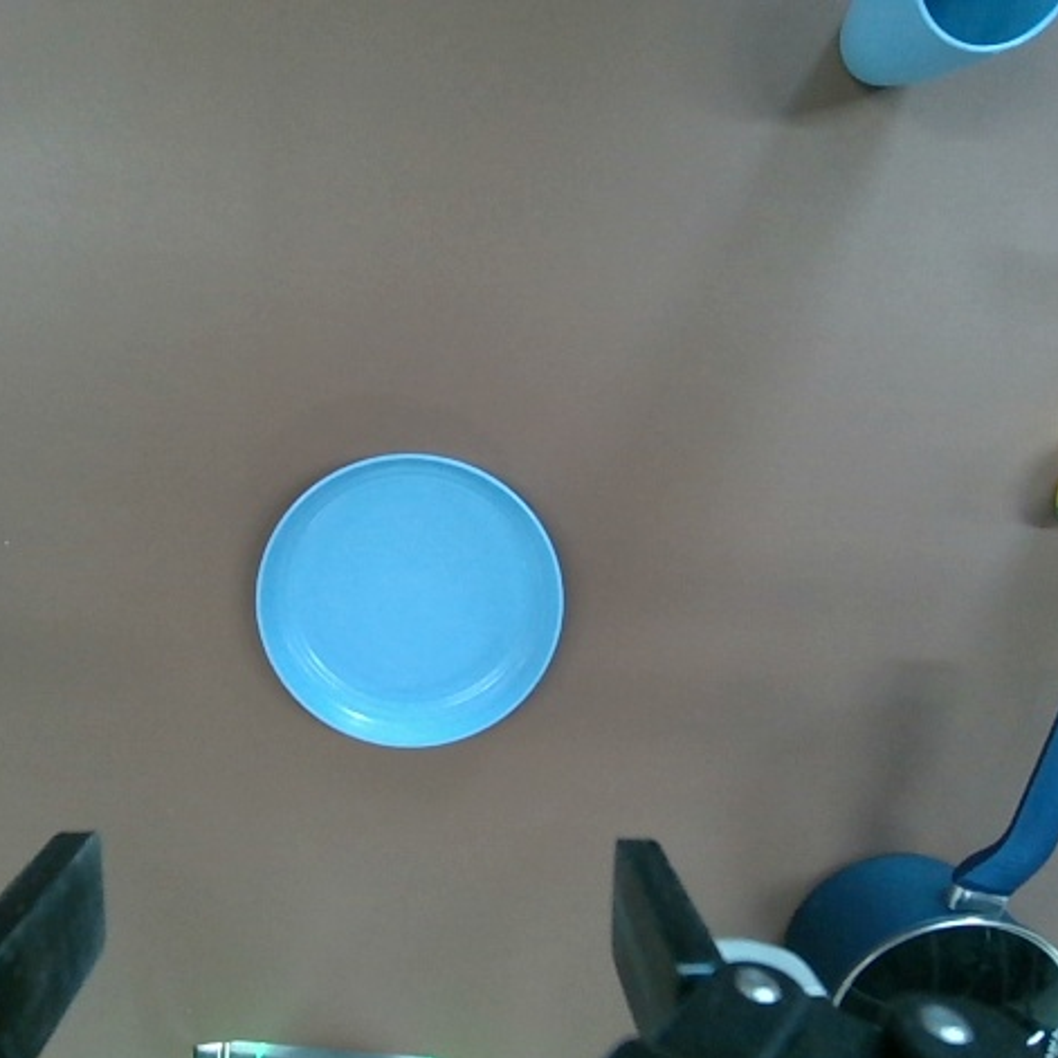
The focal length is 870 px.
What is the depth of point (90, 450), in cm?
56.6
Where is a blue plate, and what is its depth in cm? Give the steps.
Position in the image: (409, 582)
Edges: (257, 600), (562, 600)
Size in the image = 562 − 257 = 305 px
Actual size ≈ 20.1 cm
Depth = focal length × actual size / size in the image = 870 × 20.1 / 305 = 57.3 cm
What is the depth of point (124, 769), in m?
0.618
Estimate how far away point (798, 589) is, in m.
0.582
